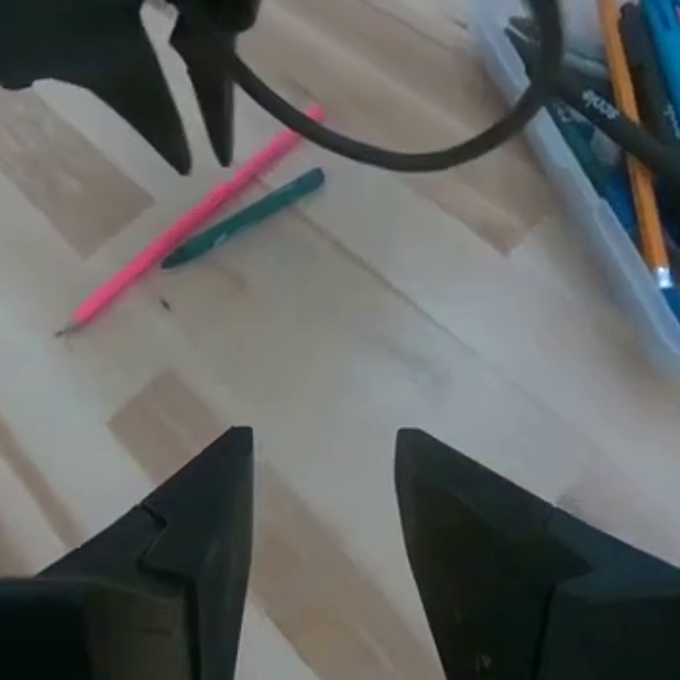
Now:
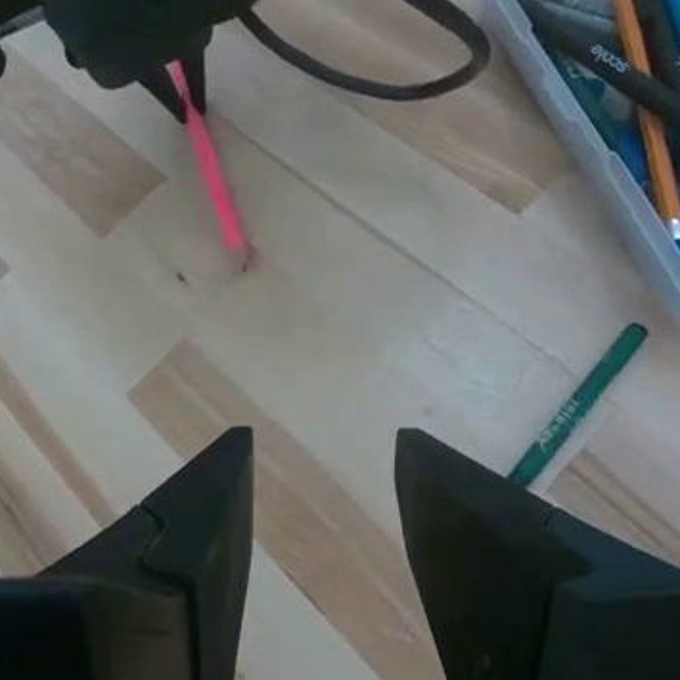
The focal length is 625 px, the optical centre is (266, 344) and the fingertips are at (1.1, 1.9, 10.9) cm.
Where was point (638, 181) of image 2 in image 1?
[625, 227]
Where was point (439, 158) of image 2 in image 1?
[430, 194]
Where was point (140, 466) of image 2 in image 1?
[116, 497]
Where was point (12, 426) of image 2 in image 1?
out of view
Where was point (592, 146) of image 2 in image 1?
[582, 192]
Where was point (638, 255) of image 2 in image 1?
[624, 301]
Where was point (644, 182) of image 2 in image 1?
[631, 229]
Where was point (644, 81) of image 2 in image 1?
[632, 128]
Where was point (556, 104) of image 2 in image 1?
[548, 149]
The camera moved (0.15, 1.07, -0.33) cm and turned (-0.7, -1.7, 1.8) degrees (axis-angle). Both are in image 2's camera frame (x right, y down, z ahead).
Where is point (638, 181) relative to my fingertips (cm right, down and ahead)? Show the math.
In image 1: (625, 227)
Lens distortion: small
With the camera's turn undone = (625, 227) rotated by (0.7, 1.7, -1.8) degrees = (647, 205)
Disparity in y = 205 - 181 = 24 px
Pixels from centre = 205 - 344 = -139 px
Depth = (focal length × move down - pixels from centre × move ahead) / disparity = (625 × 1.07 - (-139) × (-0.33)) / 24 = (668.75 - 45.87) / 24 = 622.88 / 24 = 26.0 cm
Right of the camera ≈ 15.7 cm
Down from the camera ≈ -6.9 cm
From the fingertips = (right, down, depth) - fingertips = (15.7, -6.9, 26.0) - (1.1, 1.9, 10.9) = (14.6, -8.8, 15.1) cm
Is that point where the fingertips would close? no
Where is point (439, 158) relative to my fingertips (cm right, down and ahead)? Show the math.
In image 1: (430, 194)
Lens distortion: small
With the camera's turn undone = (430, 194) rotated by (0.7, 1.7, -1.8) degrees = (446, 179)
Disparity in y = 179 - 158 = 21 px
Pixels from centre = 179 - 344 = -165 px
Depth = (focal length × move down - pixels from centre × move ahead) / disparity = (625 × 1.07 - (-165) × (-0.33)) / 21 = (668.75 - 54.45) / 21 = 614.3 / 21 = 29.3 cm
Right of the camera = (x - centre x) × depth / focal length = (439 - 266) × 29.3 / 625 = 8.1 cm
Down from the camera = (y - centre y) × depth / focal length = (158 - 344) × 29.3 / 625 = -8.7 cm
From the fingertips = (right, down, depth) - fingertips = (8.1, -8.7, 29.3) - (1.1, 1.9, 10.9) = (7.0, -10.6, 18.4) cm
Is that point where the fingertips would close? no
